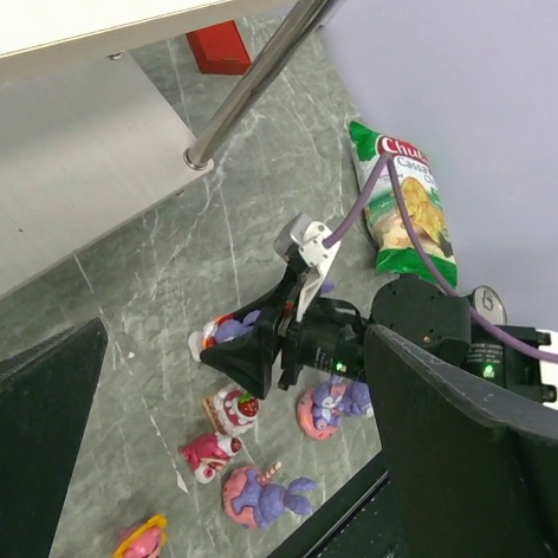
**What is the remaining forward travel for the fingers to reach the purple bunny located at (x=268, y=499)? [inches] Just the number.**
1.6

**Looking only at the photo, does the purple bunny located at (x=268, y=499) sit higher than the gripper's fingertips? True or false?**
False.

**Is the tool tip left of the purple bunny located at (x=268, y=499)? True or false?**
True.

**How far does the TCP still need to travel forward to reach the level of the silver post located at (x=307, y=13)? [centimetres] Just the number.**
30.4

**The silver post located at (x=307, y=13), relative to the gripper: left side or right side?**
right

